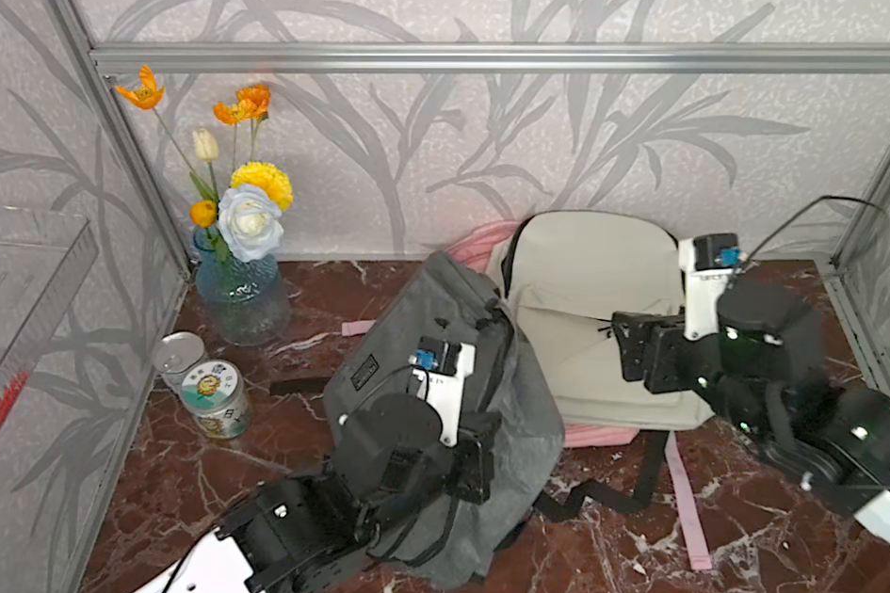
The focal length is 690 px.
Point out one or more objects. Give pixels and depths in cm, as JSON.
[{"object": "beige backpack", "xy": [571, 283], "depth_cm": 109.6}, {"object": "grey backpack", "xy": [464, 542], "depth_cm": 72.1}, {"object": "pink backpack", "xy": [480, 246], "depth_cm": 118.6}, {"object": "artificial flower bouquet", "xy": [245, 213], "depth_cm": 81.7}, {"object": "blue glass vase", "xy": [245, 302], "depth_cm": 104.3}]
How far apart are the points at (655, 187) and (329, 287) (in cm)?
58.5
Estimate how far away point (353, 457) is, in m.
0.49
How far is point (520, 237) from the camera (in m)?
1.14
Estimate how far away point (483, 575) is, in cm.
73.2
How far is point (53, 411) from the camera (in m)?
0.92
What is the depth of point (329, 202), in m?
1.18
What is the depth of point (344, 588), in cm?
86.3
